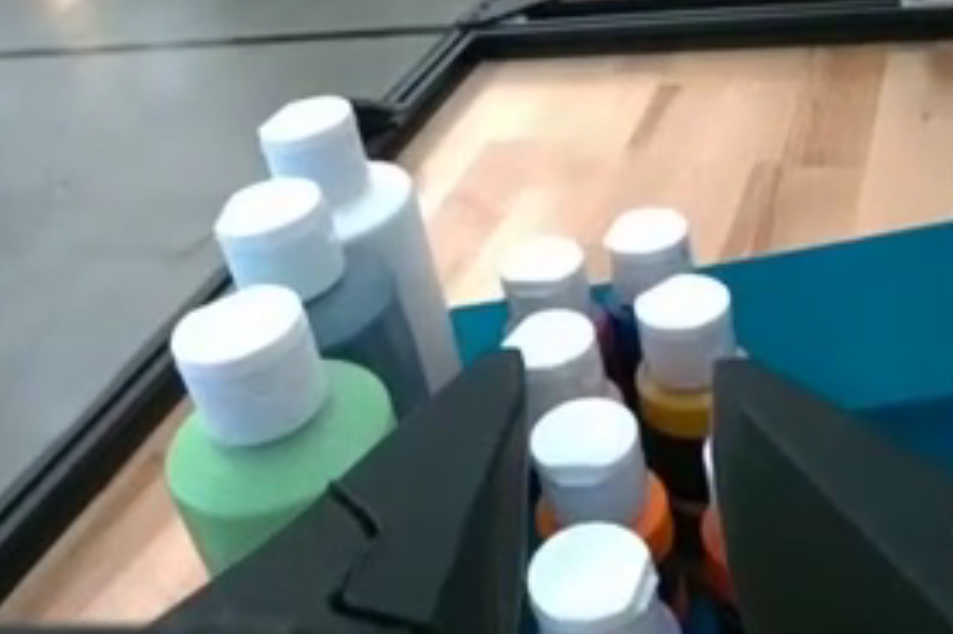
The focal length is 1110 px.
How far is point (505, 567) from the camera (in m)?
0.086
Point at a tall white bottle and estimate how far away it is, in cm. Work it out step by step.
Location: (313, 142)
Edge pixels: (288, 103), (451, 323)
Size in pixels = sqrt((451 - 288)^2 + (323 - 103)^2) = 274 px
Actual size: about 8.2 cm
Depth = focal length * actual size / size in pixels = 1110 * 8.2 / 274 = 33.2 cm
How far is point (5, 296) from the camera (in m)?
2.473
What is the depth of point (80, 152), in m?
3.102
